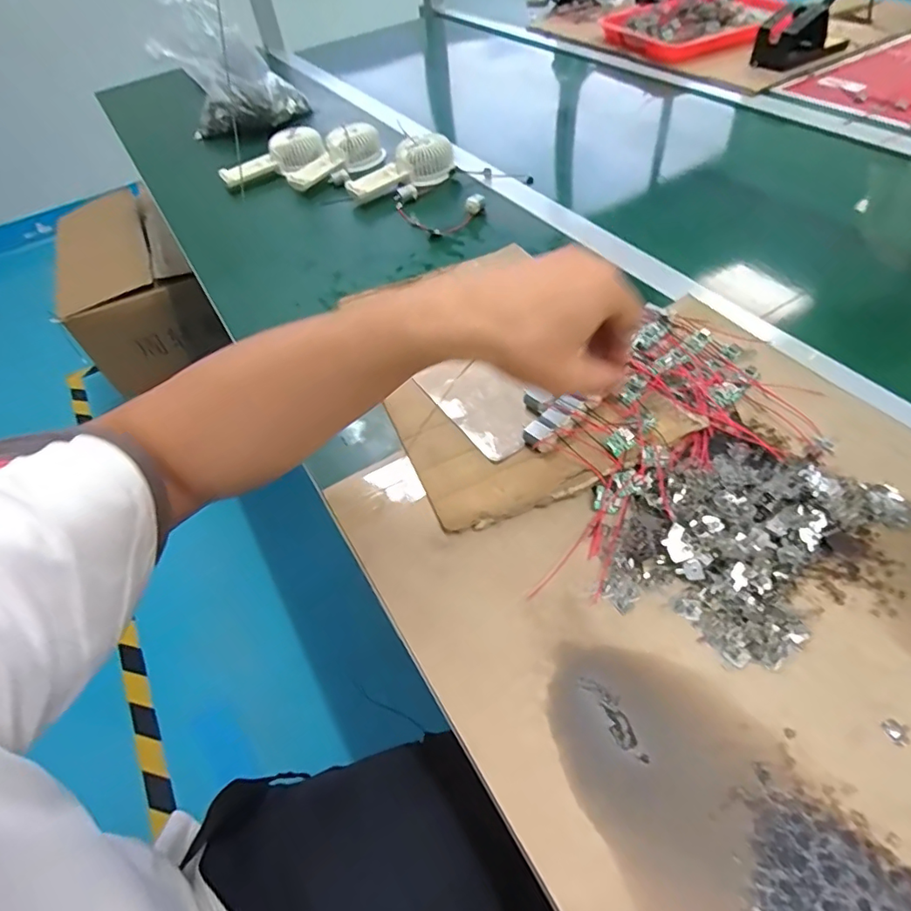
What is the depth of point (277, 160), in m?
0.795
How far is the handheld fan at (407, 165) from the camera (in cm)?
74.7
